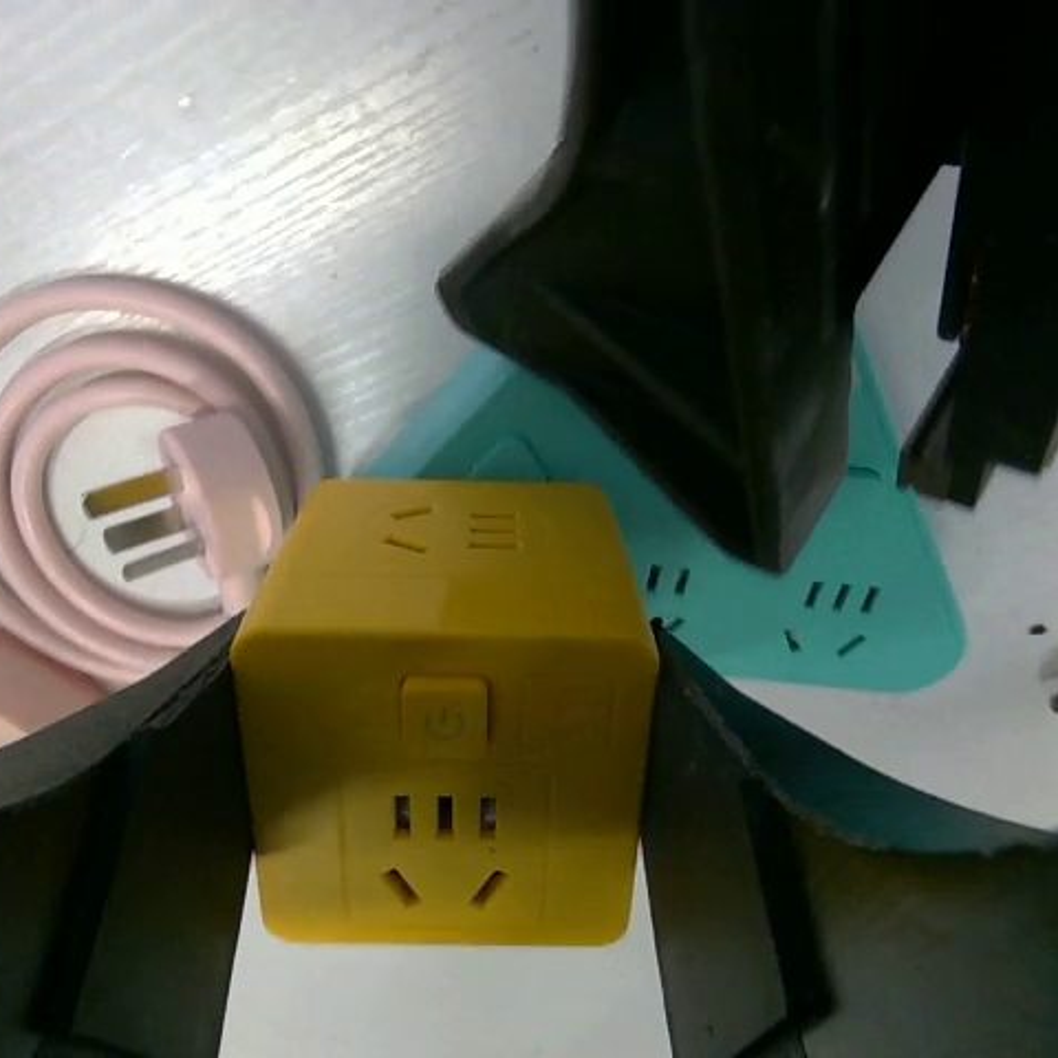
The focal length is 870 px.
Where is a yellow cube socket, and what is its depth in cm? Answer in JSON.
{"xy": [444, 660], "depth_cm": 11.7}
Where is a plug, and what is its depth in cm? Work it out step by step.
Location: (228, 512)
Edge pixels: (129, 581), (279, 458)
Size in pixels = √((279 - 129)² + (581 - 458)²) = 194 px
Real size ≈ 4.3 cm
Distance from the camera = focal length · real size / size in pixels = 870 · 4.3 / 194 = 19.3 cm
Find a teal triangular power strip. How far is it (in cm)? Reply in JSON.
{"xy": [865, 618], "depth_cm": 19.2}
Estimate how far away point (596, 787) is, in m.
0.123
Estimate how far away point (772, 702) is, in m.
0.242
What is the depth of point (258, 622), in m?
0.117
